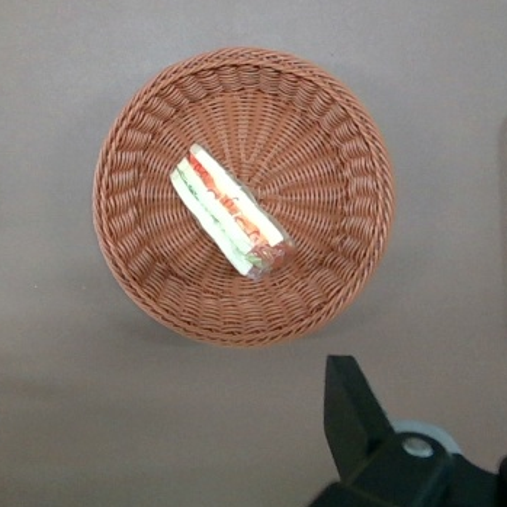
What's the rough woven wicker basket's width? Measure in centimetres. Answer in a sentence.
The width across the rough woven wicker basket works out to 29 cm.
